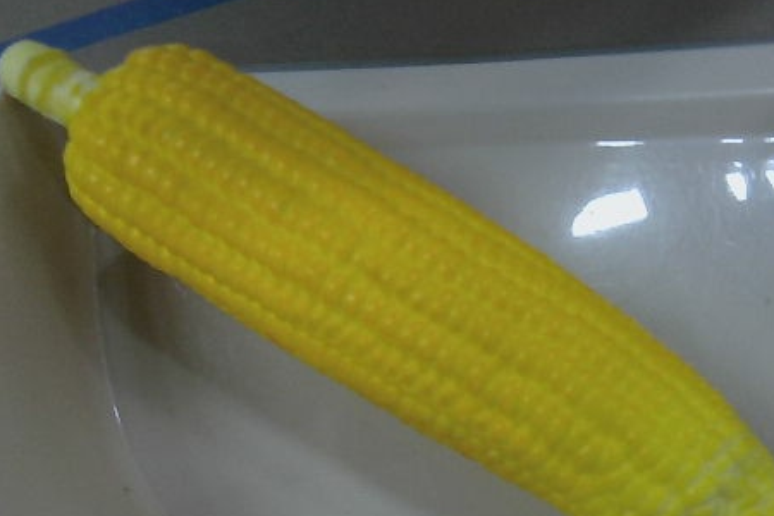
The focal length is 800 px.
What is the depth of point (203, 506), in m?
0.202
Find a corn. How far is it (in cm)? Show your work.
Position in the image: (239, 191)
Endpoints: (372, 400), (482, 217)
Size in the image = √((482 - 372)² + (400 - 217)²) = 214 px
True size ≈ 4.4 cm
Depth = focal length × true size / size in the image = 800 × 4.4 / 214 = 16.4 cm
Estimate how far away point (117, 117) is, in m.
0.162
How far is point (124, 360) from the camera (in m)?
0.211
